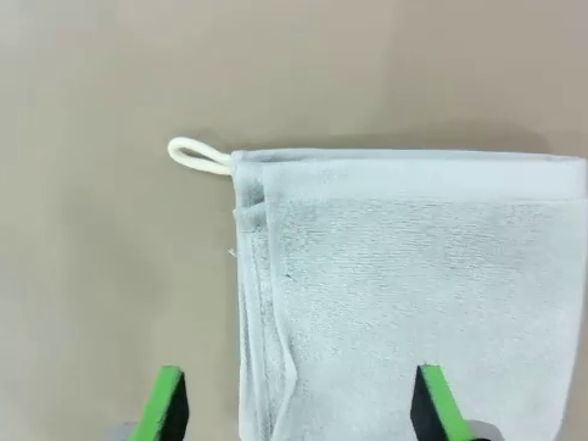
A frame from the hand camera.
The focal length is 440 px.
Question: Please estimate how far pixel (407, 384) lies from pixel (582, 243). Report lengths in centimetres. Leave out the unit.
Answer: 11.9

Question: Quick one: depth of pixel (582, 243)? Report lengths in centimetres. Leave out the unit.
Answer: 19.4

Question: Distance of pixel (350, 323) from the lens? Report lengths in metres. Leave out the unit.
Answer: 0.217

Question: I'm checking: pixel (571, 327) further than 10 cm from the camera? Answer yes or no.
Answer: yes

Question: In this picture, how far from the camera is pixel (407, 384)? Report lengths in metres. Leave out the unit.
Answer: 0.217

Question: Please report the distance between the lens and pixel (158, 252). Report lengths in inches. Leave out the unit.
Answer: 9.7

